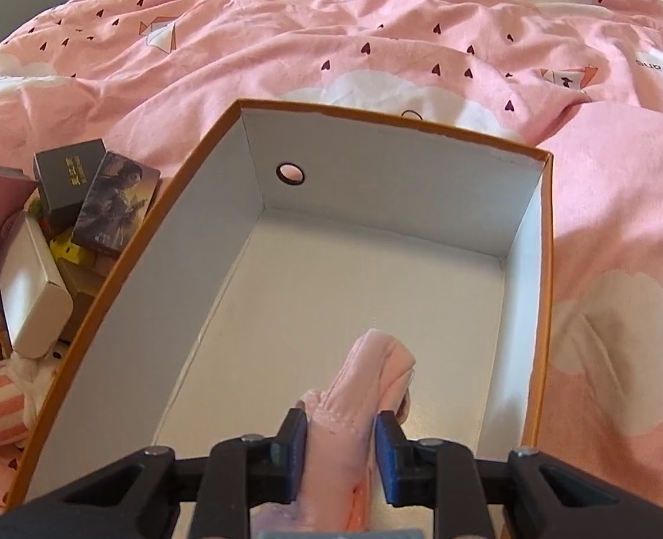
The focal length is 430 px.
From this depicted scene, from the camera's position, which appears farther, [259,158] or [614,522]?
[259,158]

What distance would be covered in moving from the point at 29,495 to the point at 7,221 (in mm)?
225

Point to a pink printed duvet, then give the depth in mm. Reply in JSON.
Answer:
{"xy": [409, 10], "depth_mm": 437}

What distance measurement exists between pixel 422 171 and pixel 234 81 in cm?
22.8

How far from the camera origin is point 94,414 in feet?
0.646

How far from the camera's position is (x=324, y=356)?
28.2cm

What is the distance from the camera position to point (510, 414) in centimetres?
19.3

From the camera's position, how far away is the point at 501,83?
0.366 m

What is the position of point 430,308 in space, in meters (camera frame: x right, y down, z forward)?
(0.069, 0.027, 0.296)

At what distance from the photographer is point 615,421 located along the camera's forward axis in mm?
203

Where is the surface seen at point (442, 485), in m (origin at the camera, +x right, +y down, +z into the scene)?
(0.020, 0.039, 0.070)

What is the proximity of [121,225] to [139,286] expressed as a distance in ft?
0.426

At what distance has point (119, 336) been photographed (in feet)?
0.699

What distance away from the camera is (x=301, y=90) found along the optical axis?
36.6 cm

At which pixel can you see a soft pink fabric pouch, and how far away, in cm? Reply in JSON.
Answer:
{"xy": [368, 374], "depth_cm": 13.1}

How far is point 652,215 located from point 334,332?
0.783ft

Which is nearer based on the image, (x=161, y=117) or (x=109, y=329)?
(x=109, y=329)

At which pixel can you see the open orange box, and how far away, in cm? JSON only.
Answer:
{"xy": [386, 121], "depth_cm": 24.8}

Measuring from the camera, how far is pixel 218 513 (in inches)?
2.39

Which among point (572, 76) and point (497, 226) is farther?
point (572, 76)
